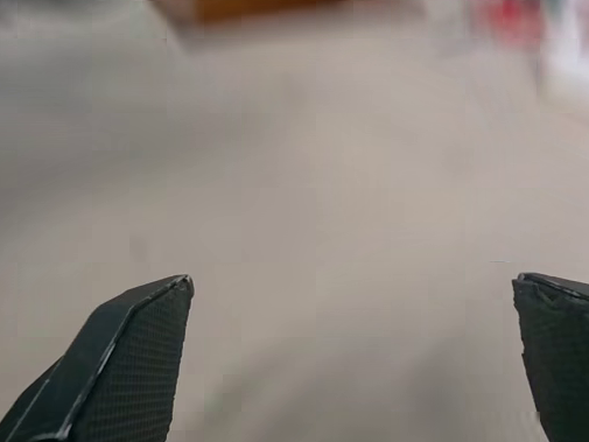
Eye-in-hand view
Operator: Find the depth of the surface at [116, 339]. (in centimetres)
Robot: approx. 6.8 cm
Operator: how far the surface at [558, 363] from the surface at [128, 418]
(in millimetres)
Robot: approx. 73 mm
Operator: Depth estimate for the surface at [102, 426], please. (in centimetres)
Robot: approx. 6.2 cm
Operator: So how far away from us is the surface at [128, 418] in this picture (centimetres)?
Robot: approx. 6.9 cm
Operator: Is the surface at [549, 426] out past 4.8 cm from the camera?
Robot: yep
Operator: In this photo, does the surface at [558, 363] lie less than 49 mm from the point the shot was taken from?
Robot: nope
